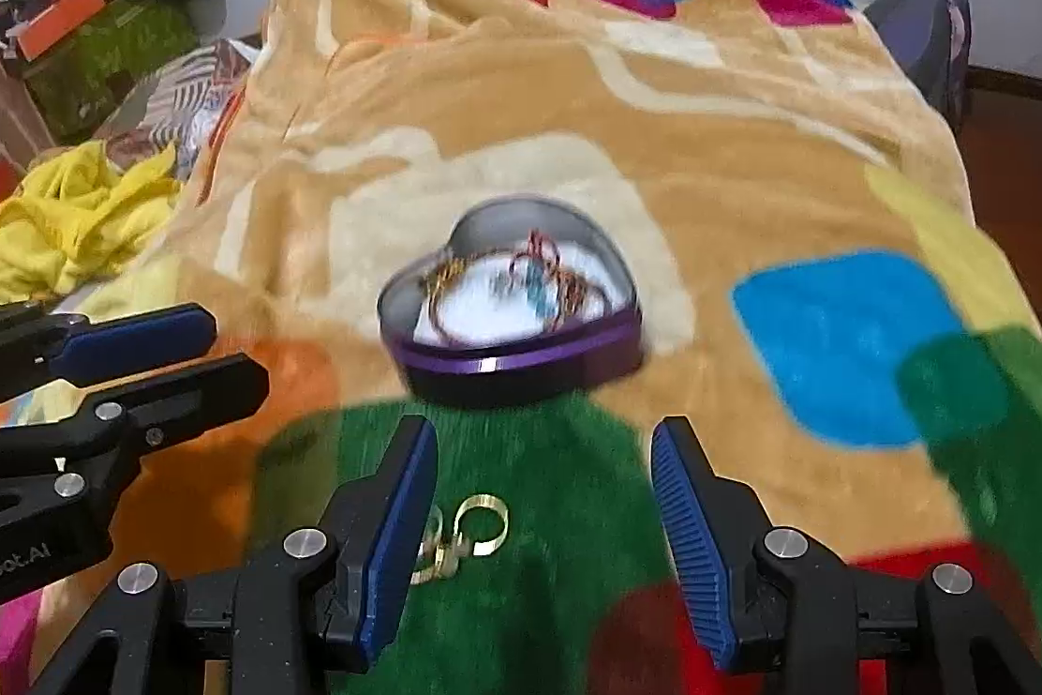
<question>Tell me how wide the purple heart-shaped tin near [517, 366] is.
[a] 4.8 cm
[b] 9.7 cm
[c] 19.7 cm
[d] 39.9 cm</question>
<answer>[b]</answer>
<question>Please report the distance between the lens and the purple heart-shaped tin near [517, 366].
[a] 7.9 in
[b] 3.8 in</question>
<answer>[a]</answer>
